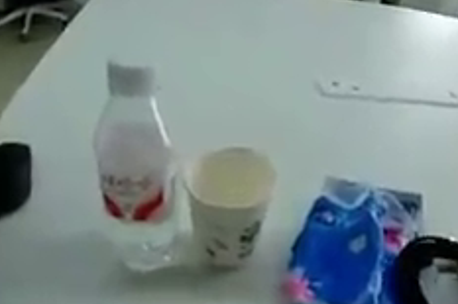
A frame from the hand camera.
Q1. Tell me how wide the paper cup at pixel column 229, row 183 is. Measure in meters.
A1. About 0.053 meters.

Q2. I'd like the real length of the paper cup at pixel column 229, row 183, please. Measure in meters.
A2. It comes to about 0.095 meters.

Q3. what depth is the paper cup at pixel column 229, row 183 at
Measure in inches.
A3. It's roughly 12.5 inches from the lens.

